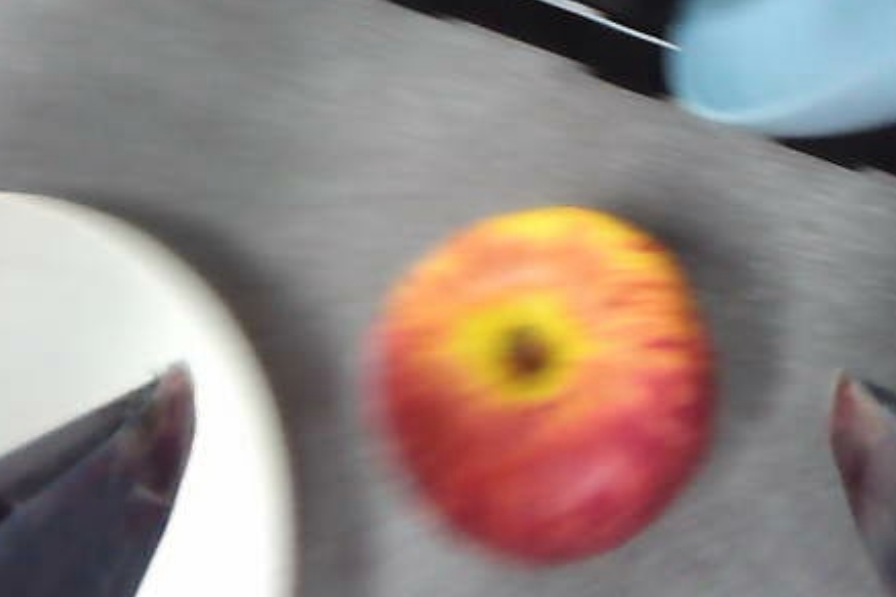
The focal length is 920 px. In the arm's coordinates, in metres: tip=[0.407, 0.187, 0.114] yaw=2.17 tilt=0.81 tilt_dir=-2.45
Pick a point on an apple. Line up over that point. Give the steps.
Apple: at (545, 389)
Going straight down, the gripper lands at: (531, 441)
Error right in the image ≈ 0.003 m
Error up in the image ≈ 0.009 m
Image right, in the arm's axes = (cos(yaw), sin(yaw)) = (cos(2.17), sin(2.17)) = (-0.564, 0.826)
Image up, in the arm's axes = (-sin(yaw), cos(yaw)) = (-0.826, -0.564)
Move = error right × image right + error up × image up = 0.003 × (-0.564, 0.826) + 0.009 × (-0.826, -0.564) = (-0.009, -0.003) m
New position = tip + move = (0.407, 0.187) + (-0.009, -0.003) = (0.398, 0.184) m
Distance to move = √((-0.009)² + (-0.003)²) = 0.009 m
Lined up before the move (within 0.02 m)? 0.009 < 0.02, so yes
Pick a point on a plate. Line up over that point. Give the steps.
Plate: at (7, 311)
Going straight down, the gripper lands at: (531, 441)
Error right in the image ≈ -0.147 m
Error up in the image ≈ 0.049 m
Image right, in the arm's axes = (cos(yaw), sin(yaw)) = (cos(2.17), sin(2.17)) = (-0.564, 0.826)
Image up, in the arm's axes = (-sin(yaw), cos(yaw)) = (-0.826, -0.564)
Move = error right × image right + error up × image up = -0.147 × (-0.564, 0.826) + 0.049 × (-0.826, -0.564) = (0.042, -0.149) m
New position = tip + move = (0.407, 0.187) + (0.042, -0.149) = (0.449, 0.038) m
Distance to move = √(0.042² + (-0.149)²) = 0.155 m
Lined up before the move (within 0.02 m)? 0.155 ≥ 0.02, so no
